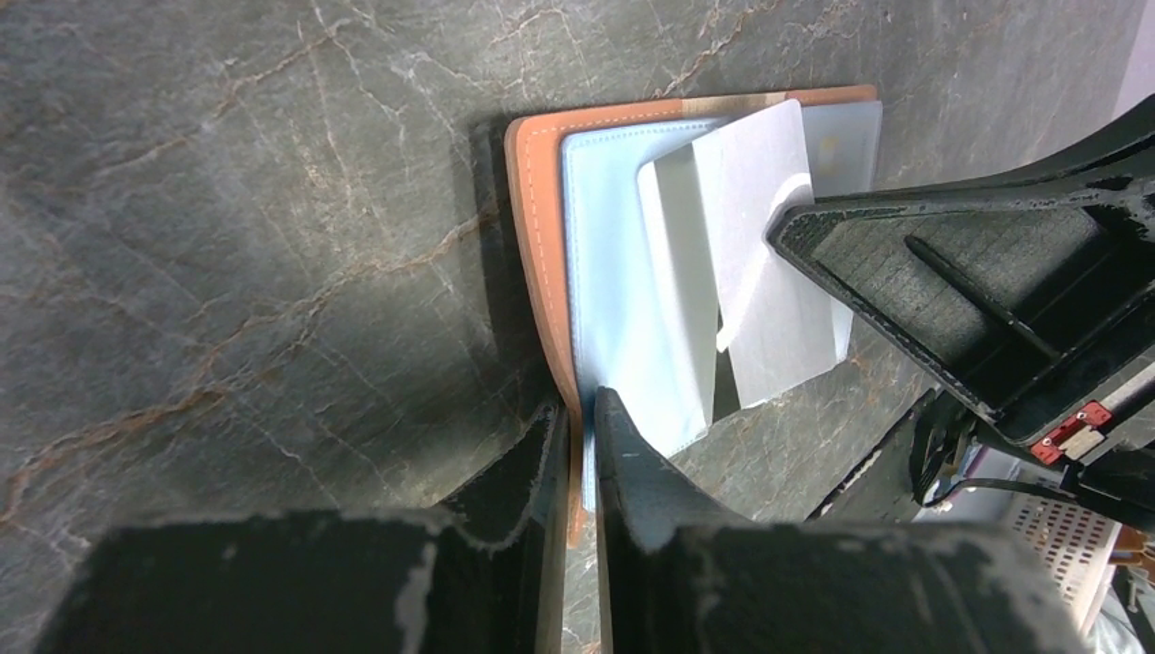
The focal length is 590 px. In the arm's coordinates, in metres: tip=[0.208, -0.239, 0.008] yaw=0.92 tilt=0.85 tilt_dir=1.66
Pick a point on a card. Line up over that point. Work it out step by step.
Card: at (763, 245)
Spot straight below the gripper: (563, 394)
Error right in the image ≈ 0.066 m
Error up in the image ≈ 0.032 m
Image right, in the arm's axes = (cos(yaw), sin(yaw)) = (cos(0.92), sin(0.92)) = (0.606, 0.796)
Image up, in the arm's axes = (-sin(yaw), cos(yaw)) = (-0.796, 0.606)
Move = error right · image right + error up · image up = 0.066 · (0.606, 0.796) + 0.032 · (-0.796, 0.606) = (0.015, 0.072) m
Target = tip + move = (0.208, -0.239) + (0.015, 0.072) = (0.223, -0.167) m
Distance to move = √(0.015² + 0.072²) = 0.074 m
Lined up before moving (within 0.02 m)? 0.074 ≥ 0.02, so no
